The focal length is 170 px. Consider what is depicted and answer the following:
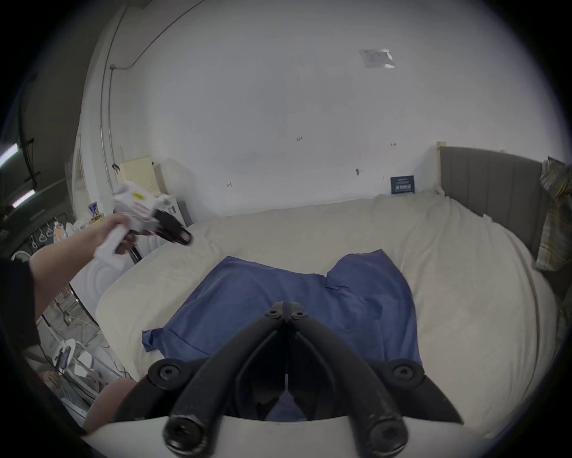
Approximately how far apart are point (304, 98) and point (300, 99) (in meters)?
0.03

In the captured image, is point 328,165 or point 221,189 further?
point 221,189

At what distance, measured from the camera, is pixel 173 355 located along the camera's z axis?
10.90 inches

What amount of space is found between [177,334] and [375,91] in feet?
4.92

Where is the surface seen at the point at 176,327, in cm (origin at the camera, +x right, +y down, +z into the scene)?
(-30.8, 27.5, 35.8)

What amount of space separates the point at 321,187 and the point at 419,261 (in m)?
0.86

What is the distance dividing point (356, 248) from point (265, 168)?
2.993ft

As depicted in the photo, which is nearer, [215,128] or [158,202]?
[158,202]

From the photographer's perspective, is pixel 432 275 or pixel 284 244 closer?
pixel 432 275

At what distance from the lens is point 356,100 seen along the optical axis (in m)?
0.81

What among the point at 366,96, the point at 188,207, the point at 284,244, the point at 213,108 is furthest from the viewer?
the point at 188,207

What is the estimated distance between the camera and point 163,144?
4.437ft

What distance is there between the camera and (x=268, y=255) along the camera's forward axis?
624mm

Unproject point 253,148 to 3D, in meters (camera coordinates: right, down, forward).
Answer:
(-0.235, -0.591, 1.145)

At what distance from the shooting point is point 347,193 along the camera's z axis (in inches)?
42.96

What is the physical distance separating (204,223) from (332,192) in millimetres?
1044

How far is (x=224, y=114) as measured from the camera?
1.08m

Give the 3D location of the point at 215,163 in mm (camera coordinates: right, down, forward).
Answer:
(-594, -552, 1285)

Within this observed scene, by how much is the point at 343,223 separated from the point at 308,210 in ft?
1.09

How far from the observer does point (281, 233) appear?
78.1cm

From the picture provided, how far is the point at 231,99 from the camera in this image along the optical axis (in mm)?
1013

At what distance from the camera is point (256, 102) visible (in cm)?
98.6

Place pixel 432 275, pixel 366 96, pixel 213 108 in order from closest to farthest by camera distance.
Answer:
pixel 432 275 < pixel 366 96 < pixel 213 108
